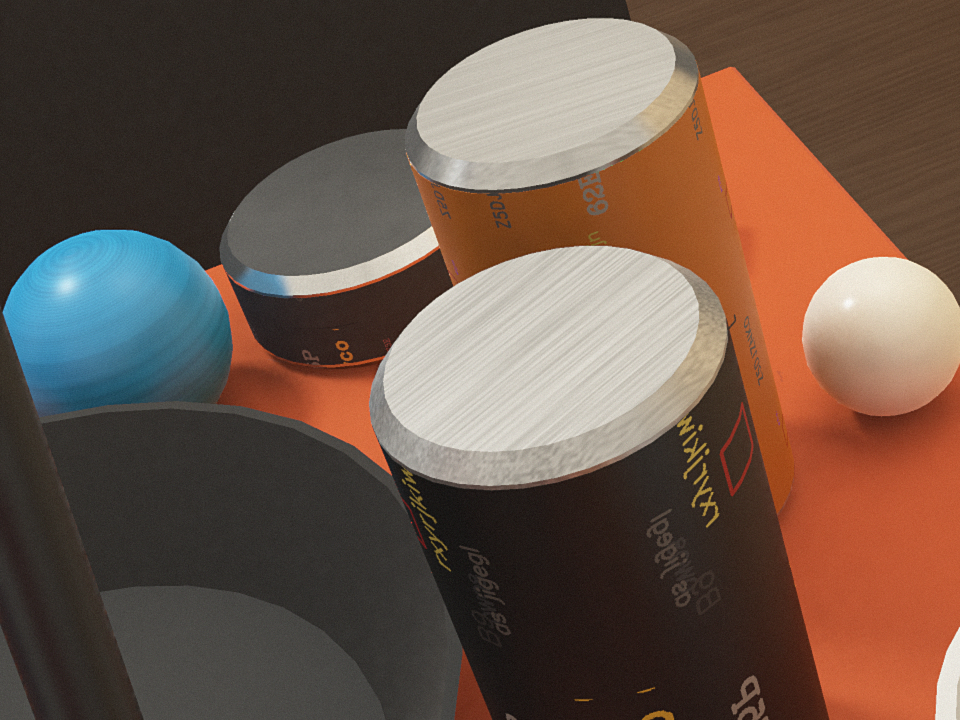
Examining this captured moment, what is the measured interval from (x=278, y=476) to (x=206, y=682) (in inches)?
2.12

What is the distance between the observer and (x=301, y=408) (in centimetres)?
55.7

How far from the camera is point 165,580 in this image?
0.503 m

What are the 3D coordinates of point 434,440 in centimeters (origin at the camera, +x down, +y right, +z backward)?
(1.4, -0.8, -32.3)

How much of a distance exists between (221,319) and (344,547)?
0.107m

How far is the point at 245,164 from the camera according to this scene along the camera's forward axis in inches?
32.97

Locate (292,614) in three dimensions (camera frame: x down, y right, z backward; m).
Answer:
(0.064, -0.047, -0.480)

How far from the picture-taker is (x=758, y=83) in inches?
91.84

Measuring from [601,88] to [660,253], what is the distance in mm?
37

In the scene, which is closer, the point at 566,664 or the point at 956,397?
the point at 566,664

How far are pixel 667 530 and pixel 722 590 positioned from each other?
2.1 centimetres

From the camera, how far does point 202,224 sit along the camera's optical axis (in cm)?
84.8

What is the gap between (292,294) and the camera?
0.548m

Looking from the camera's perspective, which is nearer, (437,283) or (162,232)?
(437,283)

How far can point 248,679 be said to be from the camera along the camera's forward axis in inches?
18.33

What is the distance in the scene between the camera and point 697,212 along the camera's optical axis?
406 mm

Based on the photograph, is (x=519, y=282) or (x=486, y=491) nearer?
(x=486, y=491)
